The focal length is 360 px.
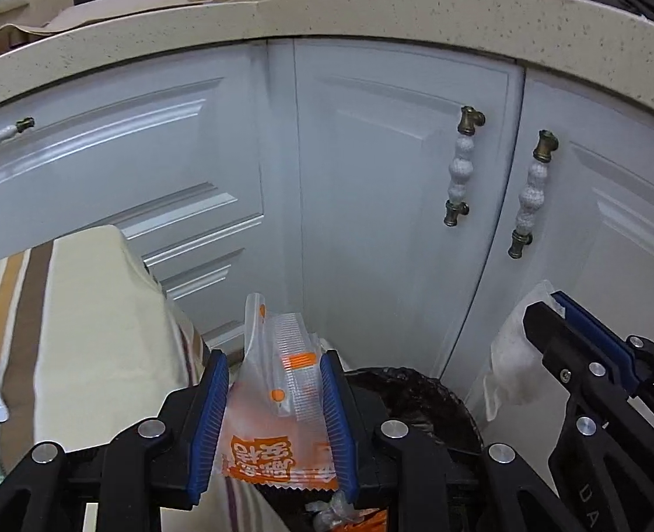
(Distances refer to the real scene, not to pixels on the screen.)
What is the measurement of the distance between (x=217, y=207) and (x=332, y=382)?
1.749 ft

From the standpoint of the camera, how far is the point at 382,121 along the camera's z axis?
390mm

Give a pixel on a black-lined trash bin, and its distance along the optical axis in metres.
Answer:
[426, 392], 0.441 metres

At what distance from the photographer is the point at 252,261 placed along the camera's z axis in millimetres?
691

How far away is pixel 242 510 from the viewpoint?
0.563ft

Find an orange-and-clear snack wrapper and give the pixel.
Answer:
(275, 445)

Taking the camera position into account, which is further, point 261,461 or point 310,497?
point 310,497

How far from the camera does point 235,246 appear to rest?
0.648m

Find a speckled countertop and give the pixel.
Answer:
(333, 7)

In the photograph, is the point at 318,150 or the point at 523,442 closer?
the point at 523,442

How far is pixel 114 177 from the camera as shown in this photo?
1.438 ft

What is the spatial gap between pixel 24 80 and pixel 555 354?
53.2 cm

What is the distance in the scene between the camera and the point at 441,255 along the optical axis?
1.309ft

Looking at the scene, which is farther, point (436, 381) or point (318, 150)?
point (318, 150)

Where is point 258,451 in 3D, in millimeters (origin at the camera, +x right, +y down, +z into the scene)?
(-22, 64, 111)

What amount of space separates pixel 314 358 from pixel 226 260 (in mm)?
565

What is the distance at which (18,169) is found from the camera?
1.089 feet

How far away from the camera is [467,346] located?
0.416 m

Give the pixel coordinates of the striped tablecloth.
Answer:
(82, 316)

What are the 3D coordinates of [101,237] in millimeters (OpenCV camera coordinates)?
(-216, -29, 299)

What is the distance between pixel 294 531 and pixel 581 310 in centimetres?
39.7
